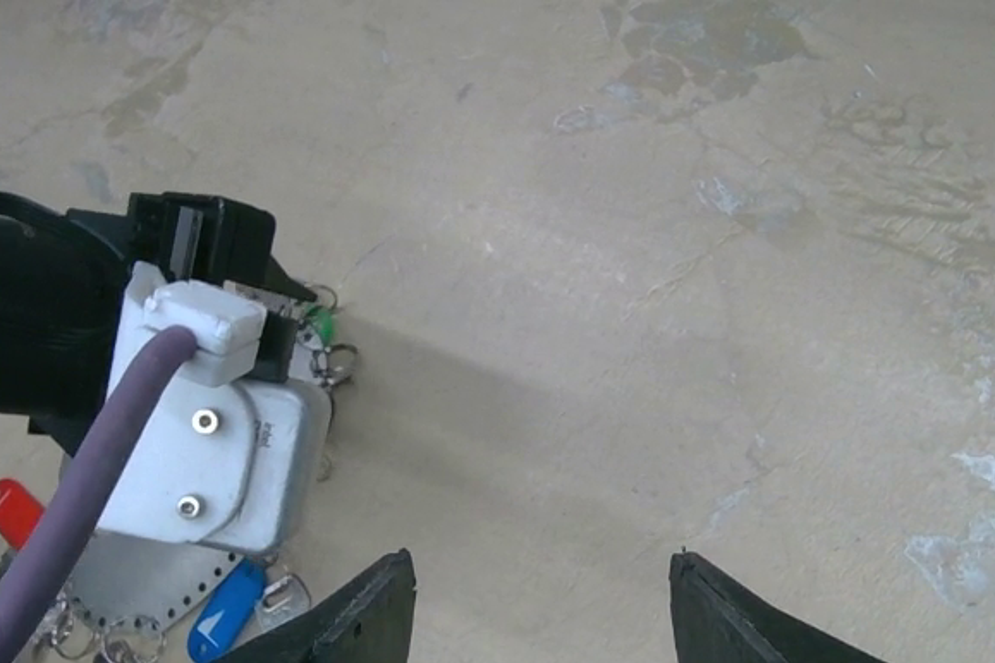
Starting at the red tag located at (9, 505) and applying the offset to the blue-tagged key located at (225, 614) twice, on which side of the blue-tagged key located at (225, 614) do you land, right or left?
right
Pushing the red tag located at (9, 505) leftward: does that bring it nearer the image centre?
no
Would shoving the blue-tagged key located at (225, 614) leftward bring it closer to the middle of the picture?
no
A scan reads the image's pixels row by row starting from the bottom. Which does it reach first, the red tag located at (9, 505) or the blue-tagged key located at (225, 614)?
the blue-tagged key
